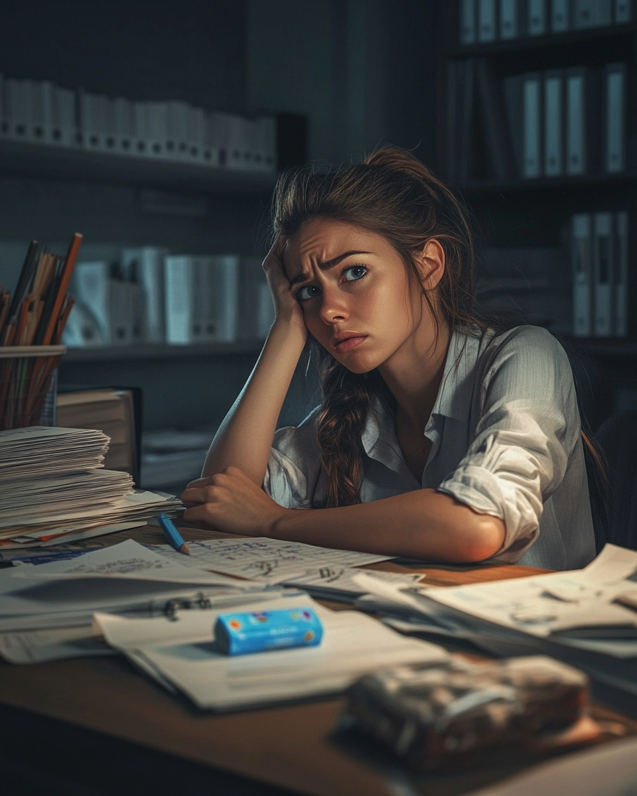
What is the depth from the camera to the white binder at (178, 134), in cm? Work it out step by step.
Opposite edges: (178, 101), (179, 160)
Actual size across the line of sight: about 17.6 cm
Size in the image = sqrt((179 - 178)^2 + (160 - 101)^2) = 59 px
Focal length: about 890 px
Depth = focal length * actual size / size in the image = 890 * 17.6 / 59 = 265.5 cm
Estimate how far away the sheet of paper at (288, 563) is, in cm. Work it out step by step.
Opposite edges: (188, 558), (388, 558)
Actual size across the line of sight: about 21.6 cm
Size in the image = 388 - 188 = 200 px
Depth = focal length * actual size / size in the image = 890 * 21.6 / 200 = 96.1 cm
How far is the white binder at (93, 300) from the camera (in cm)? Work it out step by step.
Opposite edges: (98, 261), (100, 344)
Actual size across the line of sight: about 23.8 cm
Size in the image = sqrt((100 - 98)^2 + (344 - 261)^2) = 83 px
Depth = focal length * actual size / size in the image = 890 * 23.8 / 83 = 255.2 cm
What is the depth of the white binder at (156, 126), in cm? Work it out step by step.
Opposite edges: (157, 102), (157, 157)
Actual size across the line of sight: about 16.4 cm
Size in the image = 157 - 102 = 55 px
Depth = focal length * actual size / size in the image = 890 * 16.4 / 55 = 265.4 cm
